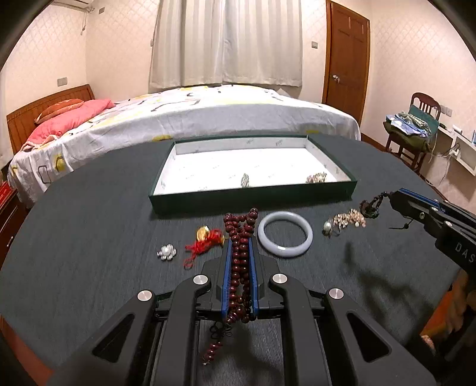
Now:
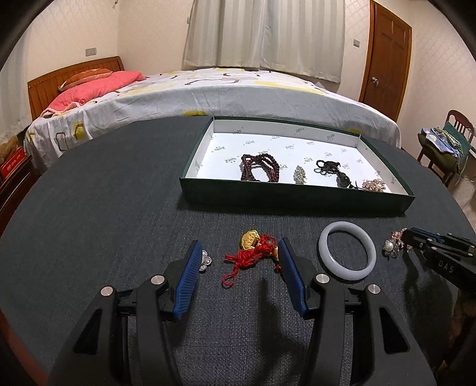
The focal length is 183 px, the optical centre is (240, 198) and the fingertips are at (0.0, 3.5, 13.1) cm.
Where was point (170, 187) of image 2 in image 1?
[143, 203]
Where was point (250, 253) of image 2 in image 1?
[202, 242]
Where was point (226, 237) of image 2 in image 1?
[186, 234]
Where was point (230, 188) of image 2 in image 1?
[189, 198]
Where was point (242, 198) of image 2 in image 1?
[199, 205]
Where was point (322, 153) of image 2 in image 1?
[271, 158]
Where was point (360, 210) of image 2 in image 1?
[301, 200]
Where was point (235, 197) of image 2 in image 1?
[193, 204]
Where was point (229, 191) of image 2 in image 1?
[188, 201]
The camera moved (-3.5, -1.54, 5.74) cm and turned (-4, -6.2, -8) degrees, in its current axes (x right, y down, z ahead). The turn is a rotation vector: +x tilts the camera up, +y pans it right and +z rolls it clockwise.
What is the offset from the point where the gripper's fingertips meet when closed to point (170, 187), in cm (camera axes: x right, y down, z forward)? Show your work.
In image 1: (143, 203)
Lens distortion: too large to triangulate
Depth by eye ≈ 22.6 cm
Right of the camera ≈ -9.1 cm
Down from the camera ≈ -1.5 cm
From the fingertips = (right, down, depth) - fingertips = (-9.1, -1.5, 22.6) - (0.0, 3.5, 13.1) = (-9.1, -5.0, 9.5) cm
Would closing now pinch that exact spot? no
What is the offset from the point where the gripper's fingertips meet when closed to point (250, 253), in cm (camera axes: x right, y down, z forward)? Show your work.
In image 1: (202, 242)
Lens distortion: too large to triangulate
Depth by eye ≈ 14.9 cm
Right of the camera = (x - centre x) · depth / focal length = (250 - 240) · 14.9 / 183 = 0.8 cm
Down from the camera = (y - centre y) · depth / focal length = (253 - 198) · 14.9 / 183 = 4.5 cm
From the fingertips = (right, down, depth) - fingertips = (0.8, 4.5, 14.9) - (0.0, 3.5, 13.1) = (0.8, 1.0, 1.8) cm
Would closing now pinch that exact spot? maybe
